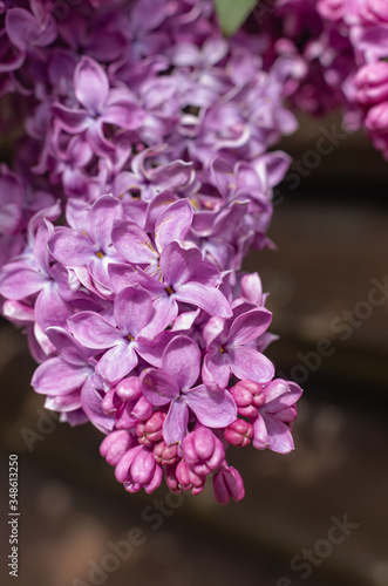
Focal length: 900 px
[INFO] the individual lilac floret at pixel column 184, row 393 grasp width (inches): 0.6
[INFO] width of the petal at pixel column 90, row 84 (inches): 0.3
[INFO] the petal at pixel column 90, row 84 measured length (inches): 0.5
